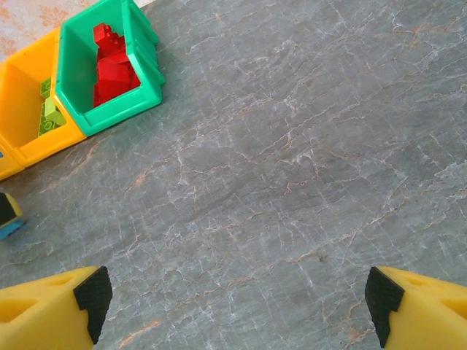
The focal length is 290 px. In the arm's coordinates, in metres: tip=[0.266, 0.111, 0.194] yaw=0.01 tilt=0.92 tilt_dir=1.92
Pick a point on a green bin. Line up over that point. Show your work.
Green bin: pixel (76, 72)
Where the gripper would land: (318, 287)
Error right in the image ≈ -0.297 m
Error up in the image ≈ 0.284 m
Image right, in the arm's axes = (cos(yaw), sin(yaw)) = (cos(0.01), sin(0.01)) = (1.000, 0.010)
Image up, in the arm's axes = (-sin(yaw), cos(yaw)) = (-0.010, 1.000)
Move = error right × image right + error up × image up = -0.297 × (1.000, 0.010) + 0.284 × (-0.010, 1.000) = (-0.300, 0.281) m
Goal = tip + move = (0.266, 0.111) + (-0.300, 0.281) = (-0.034, 0.392) m
Length of the move = √((-0.300)² + 0.281²) = 0.411 m
Lined up to begin with (within 0.02 m)? 0.411 ≥ 0.02, so no
